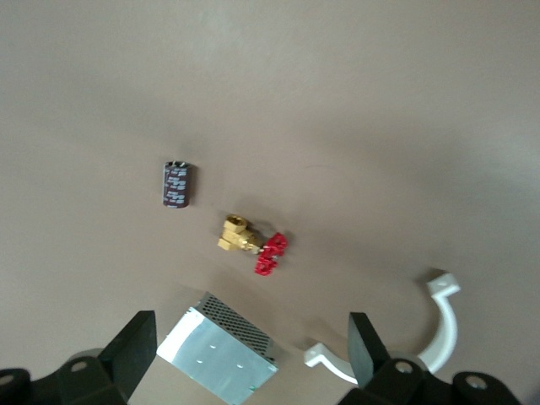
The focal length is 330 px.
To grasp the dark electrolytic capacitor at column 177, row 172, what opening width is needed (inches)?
About 1.1 inches across.
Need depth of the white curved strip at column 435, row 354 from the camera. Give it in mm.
370 millimeters, roughly.
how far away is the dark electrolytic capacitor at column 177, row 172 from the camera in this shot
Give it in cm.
Its depth is about 35.0 centimeters.
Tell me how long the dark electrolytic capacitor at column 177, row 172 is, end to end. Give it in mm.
It measures roughly 51 millimeters.
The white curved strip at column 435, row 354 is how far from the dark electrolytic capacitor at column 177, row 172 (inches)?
Straight line: 13.9 inches.
